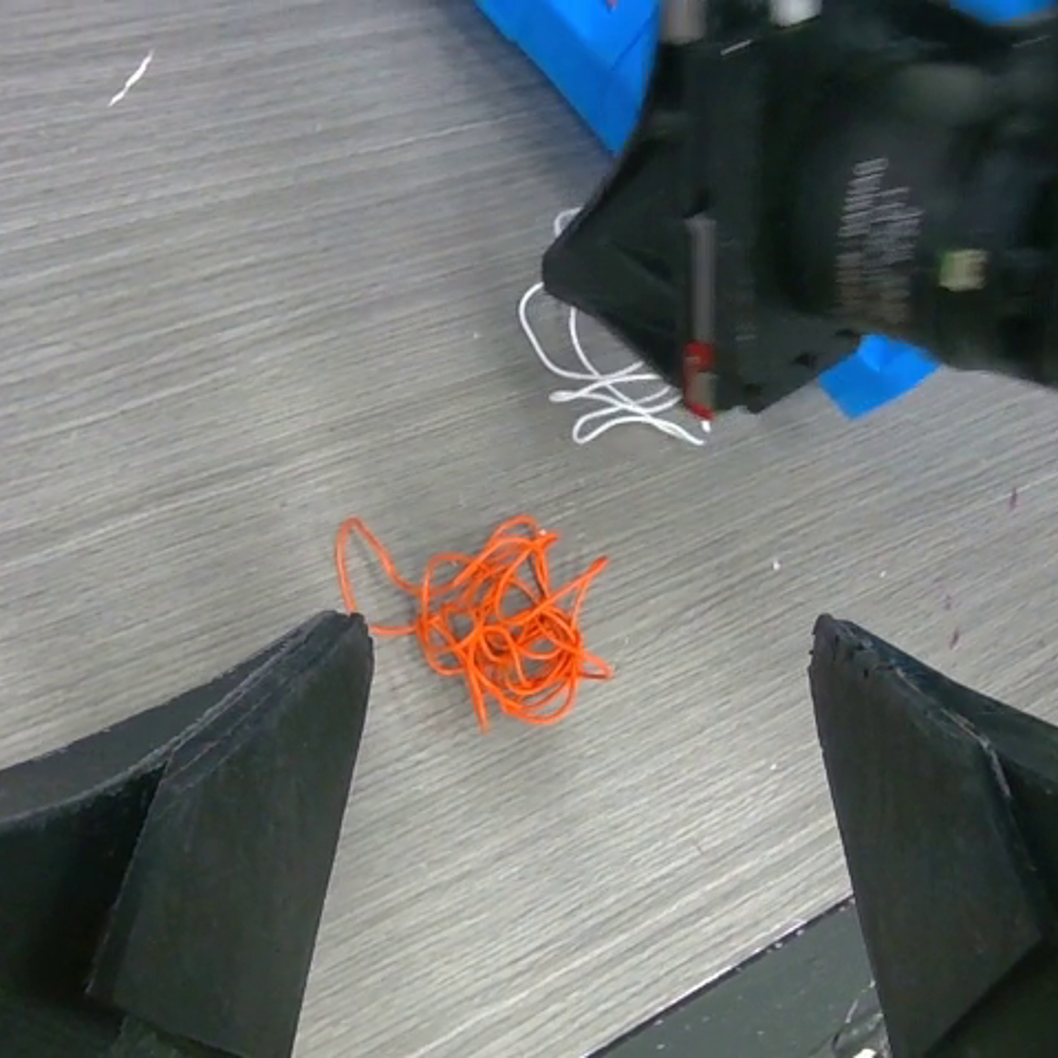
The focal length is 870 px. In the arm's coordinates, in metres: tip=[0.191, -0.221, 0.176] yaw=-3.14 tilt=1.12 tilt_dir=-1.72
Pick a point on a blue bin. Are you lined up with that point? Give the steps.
Blue bin: at (594, 45)
Where the gripper would land if lowered straight down: (453, 681)
Gap right in the picture ≈ 0.029 m
Gap up in the picture ≈ 0.212 m
Picture right, in the arm's axes = (cos(yaw), sin(yaw)) = (cos(-3.14), sin(-3.14)) = (-1.000, -0.002)
Picture up, in the arm's axes = (-sin(yaw), cos(yaw)) = (0.002, -1.000)
Move = gap right × picture right + gap up × picture up = 0.029 × (-1.000, -0.002) + 0.212 × (0.002, -1.000) = (-0.029, -0.212) m
Target = tip + move = (0.191, -0.221) + (-0.029, -0.212) = (0.162, -0.433) m
Distance to move = √((-0.029)² + (-0.212)²) = 0.214 m
Lined up (within 0.02 m)? 0.214 ≥ 0.02, so no
